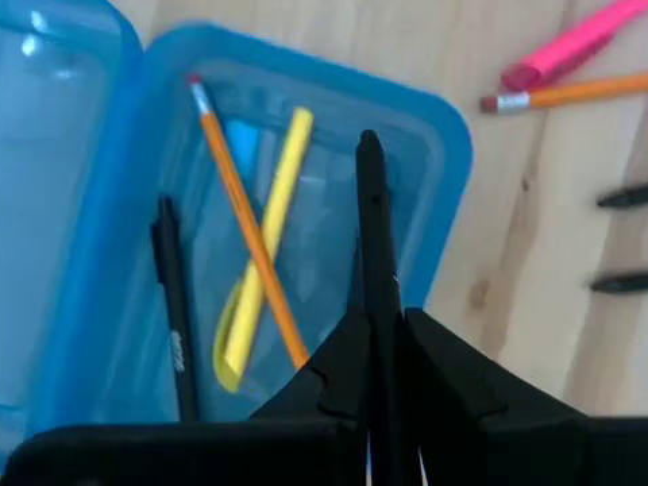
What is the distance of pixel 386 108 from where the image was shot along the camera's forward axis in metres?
0.208

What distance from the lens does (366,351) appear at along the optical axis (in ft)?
0.264

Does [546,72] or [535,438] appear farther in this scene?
[546,72]

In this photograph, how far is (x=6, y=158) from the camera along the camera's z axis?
22.2 cm

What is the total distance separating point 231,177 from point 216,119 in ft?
0.098

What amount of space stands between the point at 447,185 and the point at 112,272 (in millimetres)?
169

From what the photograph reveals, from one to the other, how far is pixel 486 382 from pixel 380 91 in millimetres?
169

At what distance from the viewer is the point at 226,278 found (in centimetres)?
21.9

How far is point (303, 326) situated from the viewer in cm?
21.9

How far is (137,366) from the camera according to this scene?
225 mm

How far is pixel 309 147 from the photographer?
0.694 ft

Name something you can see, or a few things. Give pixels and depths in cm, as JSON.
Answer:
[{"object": "black pen", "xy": [371, 215], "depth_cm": 11.5}, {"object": "open supply box", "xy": [436, 122], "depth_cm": 20.9}]

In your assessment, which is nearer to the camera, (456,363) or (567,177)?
(456,363)

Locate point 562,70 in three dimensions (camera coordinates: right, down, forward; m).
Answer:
(0.114, -0.082, 0.203)

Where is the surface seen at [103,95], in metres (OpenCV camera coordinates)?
(-0.106, -0.071, 0.215)

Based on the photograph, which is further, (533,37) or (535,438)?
(533,37)

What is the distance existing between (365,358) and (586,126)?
0.629 feet

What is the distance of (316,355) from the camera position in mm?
80
